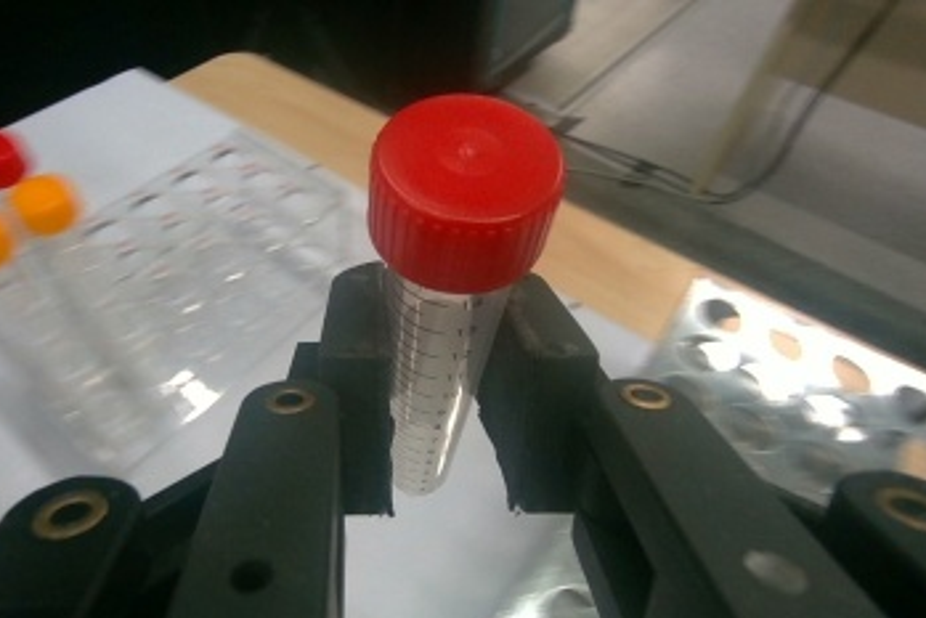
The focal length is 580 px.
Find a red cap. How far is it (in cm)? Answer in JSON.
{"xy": [465, 165], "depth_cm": 5.7}
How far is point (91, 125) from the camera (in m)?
0.423
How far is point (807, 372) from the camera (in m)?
0.217
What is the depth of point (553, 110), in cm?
170.7
